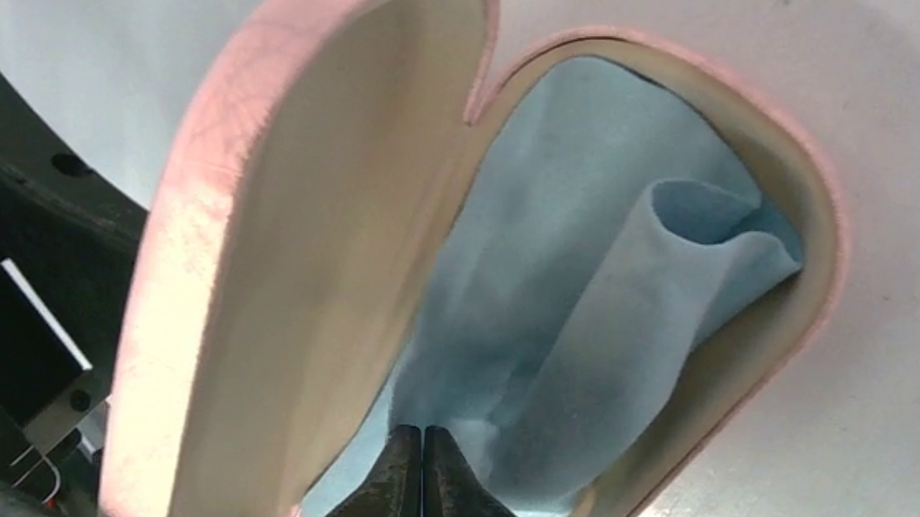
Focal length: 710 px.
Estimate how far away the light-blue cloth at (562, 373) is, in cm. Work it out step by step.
True size: about 4.5 cm
Endpoints: (438, 257), (633, 439)
Size in the image = sqrt((633 - 438)^2 + (439 - 257)^2) = 267 px
Distance = focal length * true size / size in the image = 710 * 4.5 / 267 = 12.0 cm
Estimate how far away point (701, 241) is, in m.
0.100
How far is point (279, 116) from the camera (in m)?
0.067
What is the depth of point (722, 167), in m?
0.099
